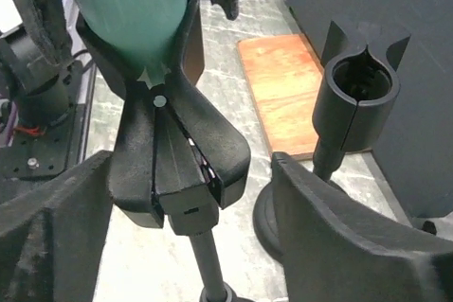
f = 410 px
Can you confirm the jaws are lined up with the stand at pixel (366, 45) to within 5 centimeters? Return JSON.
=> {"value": false}
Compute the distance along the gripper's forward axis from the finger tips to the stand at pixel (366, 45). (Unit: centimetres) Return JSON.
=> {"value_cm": 11.9}
